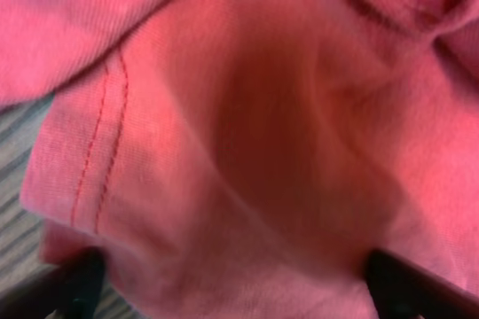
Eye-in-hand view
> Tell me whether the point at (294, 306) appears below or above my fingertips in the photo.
below
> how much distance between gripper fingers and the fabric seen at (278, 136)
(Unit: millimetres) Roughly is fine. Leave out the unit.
44
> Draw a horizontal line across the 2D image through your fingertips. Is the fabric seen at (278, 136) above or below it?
above
